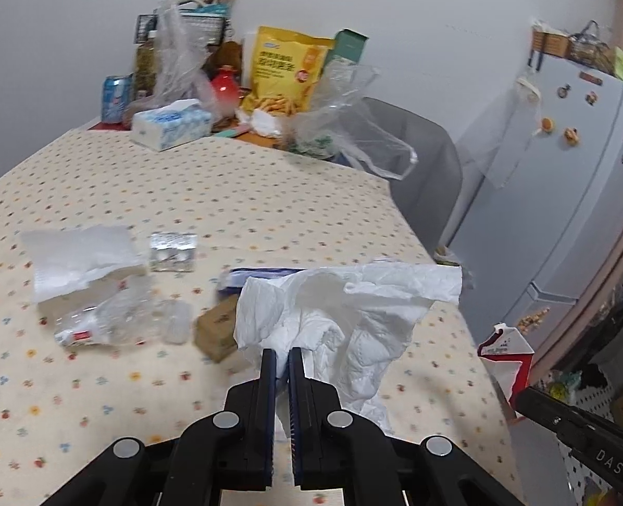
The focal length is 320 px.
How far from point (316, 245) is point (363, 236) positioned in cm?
9.2

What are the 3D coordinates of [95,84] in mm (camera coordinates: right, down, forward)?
(-721, -611, 808)

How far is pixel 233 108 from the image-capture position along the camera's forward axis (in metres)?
0.742

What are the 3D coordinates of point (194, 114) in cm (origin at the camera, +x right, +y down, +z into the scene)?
(-21.3, -26.6, 53.6)

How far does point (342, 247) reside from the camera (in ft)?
1.333

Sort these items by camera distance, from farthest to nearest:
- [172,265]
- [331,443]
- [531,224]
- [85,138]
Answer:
1. [531,224]
2. [85,138]
3. [172,265]
4. [331,443]

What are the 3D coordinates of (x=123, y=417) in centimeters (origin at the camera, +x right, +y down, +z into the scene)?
(-11.8, 10.4, 15.8)

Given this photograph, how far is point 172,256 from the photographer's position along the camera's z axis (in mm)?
269

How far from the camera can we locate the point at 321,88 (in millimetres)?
533

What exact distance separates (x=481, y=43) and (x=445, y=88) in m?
0.276

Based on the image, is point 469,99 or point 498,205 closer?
point 469,99

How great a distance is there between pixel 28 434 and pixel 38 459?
0.019 meters

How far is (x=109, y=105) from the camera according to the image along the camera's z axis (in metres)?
0.548

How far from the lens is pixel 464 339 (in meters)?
0.334

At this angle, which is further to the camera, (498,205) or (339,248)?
(498,205)

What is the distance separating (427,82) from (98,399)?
1.255m

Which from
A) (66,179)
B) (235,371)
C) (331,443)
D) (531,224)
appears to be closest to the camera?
(331,443)

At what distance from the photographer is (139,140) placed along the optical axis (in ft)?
1.638

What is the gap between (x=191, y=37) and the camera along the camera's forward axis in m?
0.580

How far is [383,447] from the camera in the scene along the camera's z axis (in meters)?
0.061

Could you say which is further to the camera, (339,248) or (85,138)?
(85,138)

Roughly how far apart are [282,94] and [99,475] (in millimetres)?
870

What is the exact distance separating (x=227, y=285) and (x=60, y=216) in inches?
9.64
